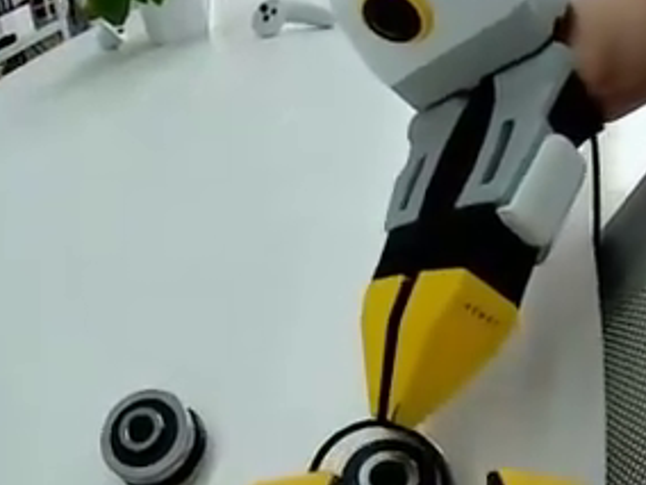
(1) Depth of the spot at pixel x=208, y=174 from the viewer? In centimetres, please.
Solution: Close to 35.6 cm.
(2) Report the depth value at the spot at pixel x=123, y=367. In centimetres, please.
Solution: Somewhere near 22.1 cm.
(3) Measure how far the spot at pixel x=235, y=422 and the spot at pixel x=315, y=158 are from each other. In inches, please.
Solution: Around 8.4 in.
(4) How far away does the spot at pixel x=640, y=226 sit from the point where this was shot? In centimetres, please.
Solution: It's roughly 21.9 cm from the lens.
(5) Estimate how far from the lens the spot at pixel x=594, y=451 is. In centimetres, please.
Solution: I'd estimate 15.1 cm.
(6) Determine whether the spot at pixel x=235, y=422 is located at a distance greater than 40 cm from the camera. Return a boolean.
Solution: False
